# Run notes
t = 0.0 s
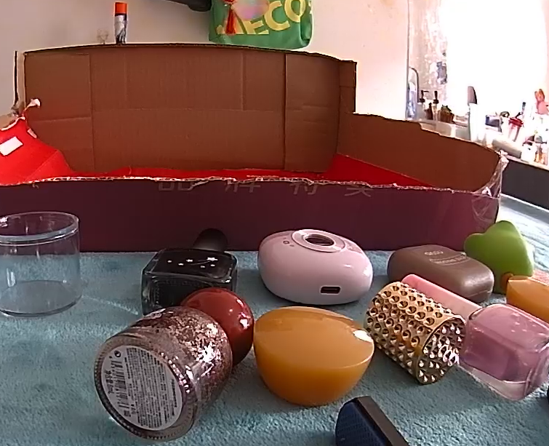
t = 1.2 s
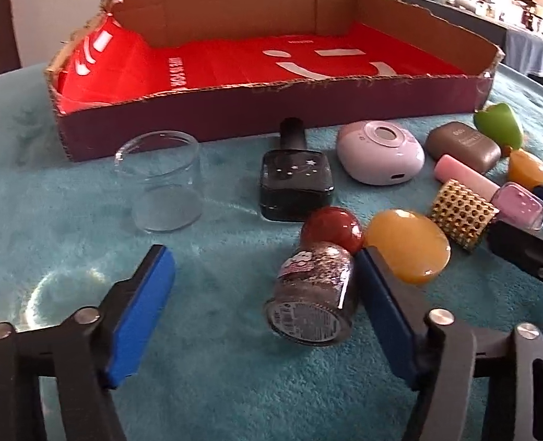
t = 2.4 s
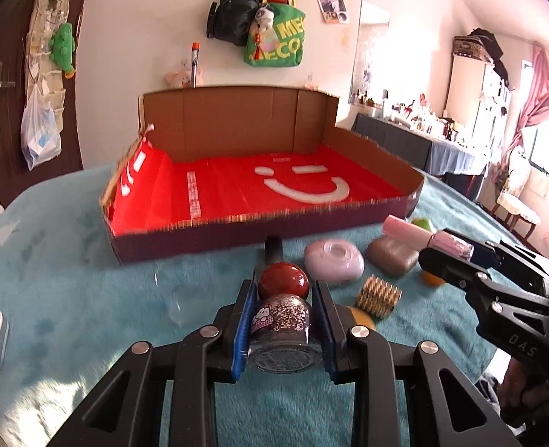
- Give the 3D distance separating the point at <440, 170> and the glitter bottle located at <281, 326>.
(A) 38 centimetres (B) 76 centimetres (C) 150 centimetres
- (C) 150 centimetres
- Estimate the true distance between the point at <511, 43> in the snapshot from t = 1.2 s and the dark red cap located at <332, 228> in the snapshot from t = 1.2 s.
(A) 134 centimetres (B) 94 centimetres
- (A) 134 centimetres
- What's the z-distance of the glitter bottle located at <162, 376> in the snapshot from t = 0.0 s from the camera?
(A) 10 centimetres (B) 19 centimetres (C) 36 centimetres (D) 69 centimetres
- (A) 10 centimetres
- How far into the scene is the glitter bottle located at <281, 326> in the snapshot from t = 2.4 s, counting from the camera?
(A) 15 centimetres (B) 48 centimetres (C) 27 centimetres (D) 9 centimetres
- (D) 9 centimetres
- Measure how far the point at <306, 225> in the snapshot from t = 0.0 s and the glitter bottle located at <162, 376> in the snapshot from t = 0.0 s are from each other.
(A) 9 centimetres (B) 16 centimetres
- (B) 16 centimetres
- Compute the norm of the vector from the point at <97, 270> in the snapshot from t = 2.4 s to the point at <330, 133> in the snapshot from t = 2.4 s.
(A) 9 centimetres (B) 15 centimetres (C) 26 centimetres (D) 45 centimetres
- (D) 45 centimetres
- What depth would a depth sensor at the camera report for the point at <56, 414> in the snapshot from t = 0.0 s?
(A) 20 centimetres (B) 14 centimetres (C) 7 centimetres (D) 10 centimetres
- (D) 10 centimetres
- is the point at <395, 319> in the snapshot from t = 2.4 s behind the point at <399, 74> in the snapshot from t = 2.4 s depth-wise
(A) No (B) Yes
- (A) No
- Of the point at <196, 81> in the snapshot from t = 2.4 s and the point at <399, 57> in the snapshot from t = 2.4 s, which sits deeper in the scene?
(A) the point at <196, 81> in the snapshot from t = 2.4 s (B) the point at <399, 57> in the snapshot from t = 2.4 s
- (B) the point at <399, 57> in the snapshot from t = 2.4 s
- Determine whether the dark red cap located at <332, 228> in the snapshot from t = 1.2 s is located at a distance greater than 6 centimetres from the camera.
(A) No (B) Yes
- (B) Yes
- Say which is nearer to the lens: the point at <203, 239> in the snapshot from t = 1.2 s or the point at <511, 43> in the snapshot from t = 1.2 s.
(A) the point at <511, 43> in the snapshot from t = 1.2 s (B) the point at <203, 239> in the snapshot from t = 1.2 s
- (B) the point at <203, 239> in the snapshot from t = 1.2 s
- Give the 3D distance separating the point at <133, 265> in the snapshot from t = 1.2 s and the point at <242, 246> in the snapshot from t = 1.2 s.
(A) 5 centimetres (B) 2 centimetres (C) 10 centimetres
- (A) 5 centimetres
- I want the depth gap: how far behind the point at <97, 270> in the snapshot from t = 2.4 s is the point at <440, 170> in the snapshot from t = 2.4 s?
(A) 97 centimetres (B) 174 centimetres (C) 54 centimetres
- (A) 97 centimetres
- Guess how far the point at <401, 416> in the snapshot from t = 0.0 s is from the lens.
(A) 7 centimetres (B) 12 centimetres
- (B) 12 centimetres
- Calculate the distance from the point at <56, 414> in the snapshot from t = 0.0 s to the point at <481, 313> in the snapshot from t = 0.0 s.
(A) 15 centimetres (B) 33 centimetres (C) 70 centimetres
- (A) 15 centimetres
